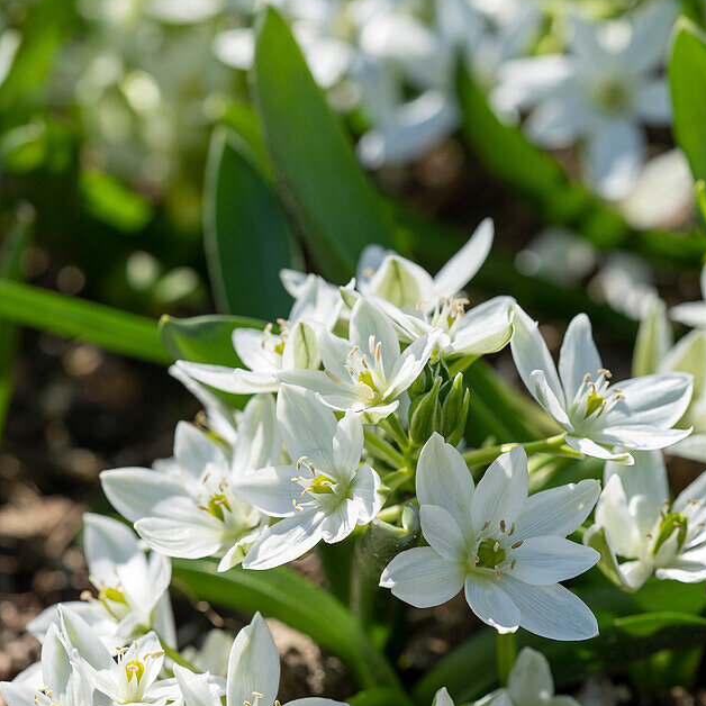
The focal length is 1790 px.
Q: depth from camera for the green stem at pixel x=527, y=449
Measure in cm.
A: ~29.0 centimetres
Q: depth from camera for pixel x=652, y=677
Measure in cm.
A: ~34.2 centimetres
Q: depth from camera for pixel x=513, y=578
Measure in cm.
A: ~27.7 centimetres
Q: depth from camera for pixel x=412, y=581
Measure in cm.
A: ~27.2 centimetres
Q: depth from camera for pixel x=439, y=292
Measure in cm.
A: ~30.6 centimetres
